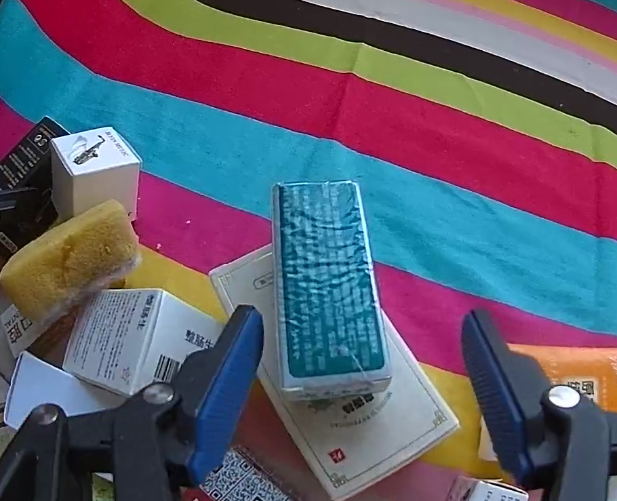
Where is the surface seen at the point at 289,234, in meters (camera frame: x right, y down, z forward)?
(-0.006, -0.005, 0.131)

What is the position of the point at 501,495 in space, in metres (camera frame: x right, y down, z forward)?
(0.069, 0.097, 0.128)

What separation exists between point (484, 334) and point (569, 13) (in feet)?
1.405

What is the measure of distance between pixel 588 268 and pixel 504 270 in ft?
0.186

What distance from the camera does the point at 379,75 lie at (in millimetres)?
278

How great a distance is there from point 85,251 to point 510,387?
15.5 cm

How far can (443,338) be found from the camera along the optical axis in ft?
0.628

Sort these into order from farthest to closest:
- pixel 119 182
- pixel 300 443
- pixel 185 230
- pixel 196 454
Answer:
pixel 185 230, pixel 119 182, pixel 300 443, pixel 196 454

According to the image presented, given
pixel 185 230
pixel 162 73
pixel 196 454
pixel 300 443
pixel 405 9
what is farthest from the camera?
pixel 405 9

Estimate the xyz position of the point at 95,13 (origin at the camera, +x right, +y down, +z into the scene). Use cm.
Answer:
(-18.9, -19.0, 27.9)

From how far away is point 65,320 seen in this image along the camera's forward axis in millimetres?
187

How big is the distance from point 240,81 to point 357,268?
0.680 ft

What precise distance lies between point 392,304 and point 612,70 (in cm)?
32.7

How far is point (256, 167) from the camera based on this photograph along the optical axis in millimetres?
241

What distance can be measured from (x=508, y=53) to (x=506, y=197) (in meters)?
0.160

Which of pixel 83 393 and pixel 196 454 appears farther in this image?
pixel 83 393

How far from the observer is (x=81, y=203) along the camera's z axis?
18.6 cm

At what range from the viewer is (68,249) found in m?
0.150

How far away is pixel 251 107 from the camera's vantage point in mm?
265

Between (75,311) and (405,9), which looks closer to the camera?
(75,311)

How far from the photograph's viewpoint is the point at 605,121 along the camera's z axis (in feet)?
0.850

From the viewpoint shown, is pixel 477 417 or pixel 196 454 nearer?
pixel 196 454

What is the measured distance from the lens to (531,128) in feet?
0.833
